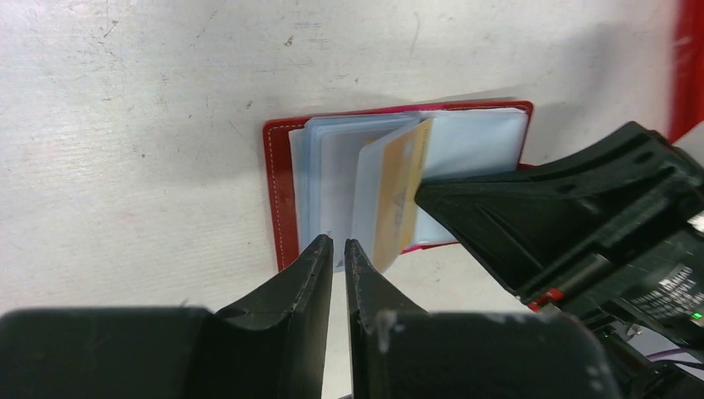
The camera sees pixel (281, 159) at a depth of 0.186 metres.
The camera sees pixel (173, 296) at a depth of 0.203 metres.
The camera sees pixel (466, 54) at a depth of 0.198 metres.
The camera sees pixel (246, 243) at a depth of 0.204 metres.
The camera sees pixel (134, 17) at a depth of 0.136 metres.
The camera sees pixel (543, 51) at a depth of 0.217 metres.
